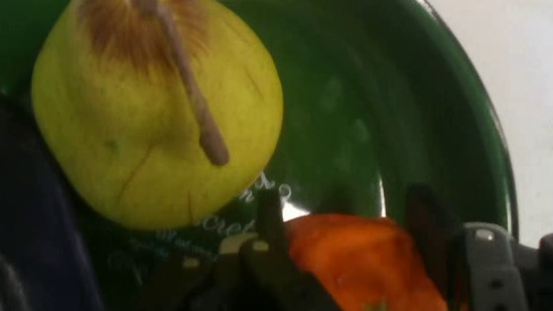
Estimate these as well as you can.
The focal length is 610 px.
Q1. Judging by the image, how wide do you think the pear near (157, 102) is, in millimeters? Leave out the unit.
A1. 76

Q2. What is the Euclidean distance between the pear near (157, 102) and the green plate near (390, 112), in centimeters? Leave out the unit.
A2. 11.6

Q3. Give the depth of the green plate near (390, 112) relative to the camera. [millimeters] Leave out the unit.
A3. 234

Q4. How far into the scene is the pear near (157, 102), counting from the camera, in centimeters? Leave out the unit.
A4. 14.9

